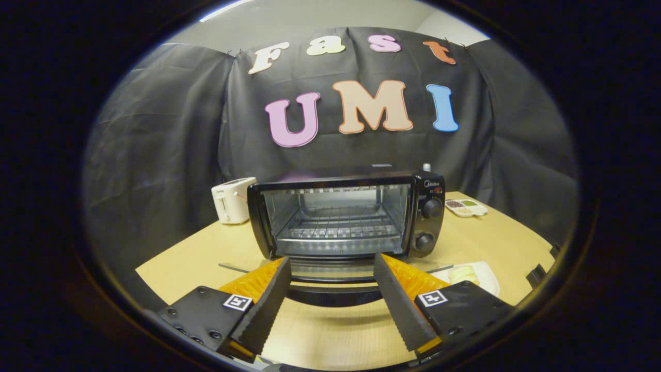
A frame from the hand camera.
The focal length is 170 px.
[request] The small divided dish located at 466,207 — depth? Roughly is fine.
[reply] That's 19 in.
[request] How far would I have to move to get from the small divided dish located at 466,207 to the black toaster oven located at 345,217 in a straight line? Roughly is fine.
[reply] About 18 in, straight-line.
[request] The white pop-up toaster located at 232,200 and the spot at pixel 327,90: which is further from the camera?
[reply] The spot at pixel 327,90, by depth.
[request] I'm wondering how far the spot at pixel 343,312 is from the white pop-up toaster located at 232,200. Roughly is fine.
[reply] Roughly 21 in in a straight line.
